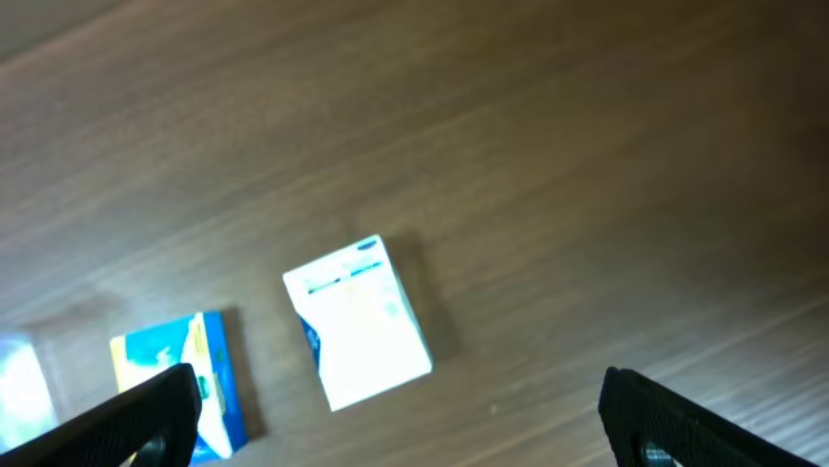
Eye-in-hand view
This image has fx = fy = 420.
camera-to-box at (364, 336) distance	310 mm.
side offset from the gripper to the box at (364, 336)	Left: 35 mm.
